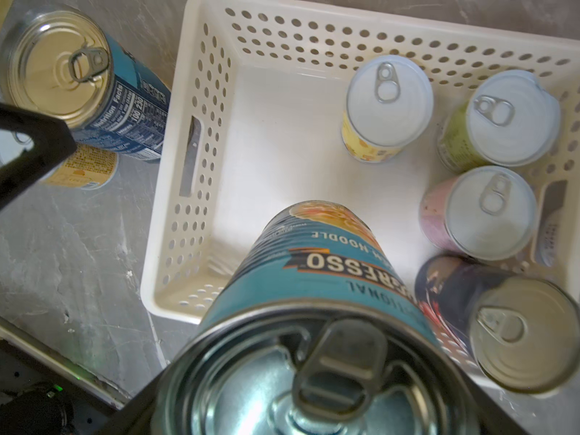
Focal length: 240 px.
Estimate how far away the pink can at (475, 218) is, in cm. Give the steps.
Physical size ~ 7.4 cm
Edges: (467, 254), (489, 166)
Apparent size = sqrt((489 - 467)**2 + (254 - 166)**2) = 91 px
Depth = focal length * physical size / apparent size = 240 * 7.4 / 91 = 19.5 cm
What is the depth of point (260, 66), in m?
0.277
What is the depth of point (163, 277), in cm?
22.4
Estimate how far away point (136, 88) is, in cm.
20.8
